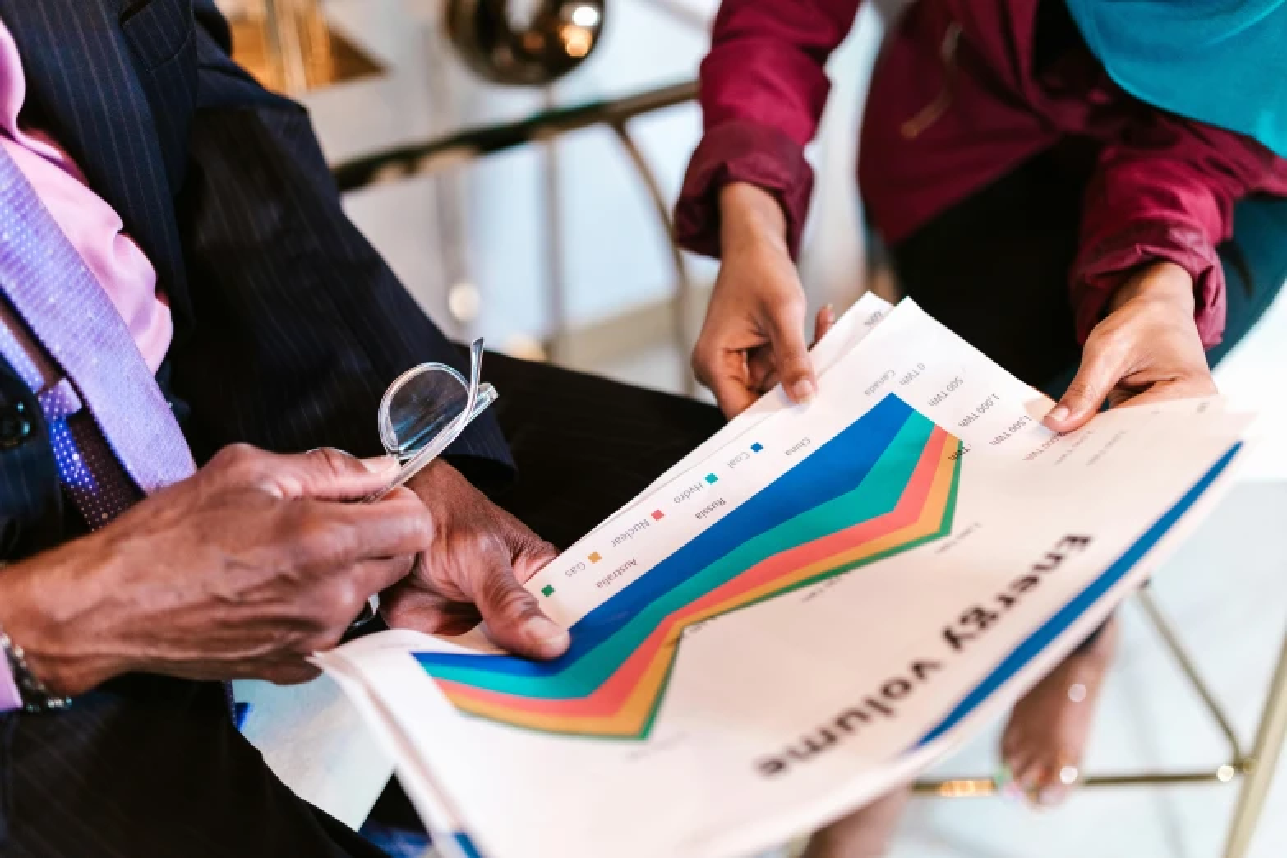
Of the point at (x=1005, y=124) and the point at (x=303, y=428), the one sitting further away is the point at (x=1005, y=124).
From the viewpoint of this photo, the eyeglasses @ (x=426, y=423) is 63.9 centimetres away.
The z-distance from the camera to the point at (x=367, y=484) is 58.5 centimetres.
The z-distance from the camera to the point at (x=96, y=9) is 63.6 centimetres.
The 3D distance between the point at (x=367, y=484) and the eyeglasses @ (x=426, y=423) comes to 6.0 centimetres.
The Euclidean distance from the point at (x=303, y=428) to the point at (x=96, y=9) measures 18.0 centimetres.
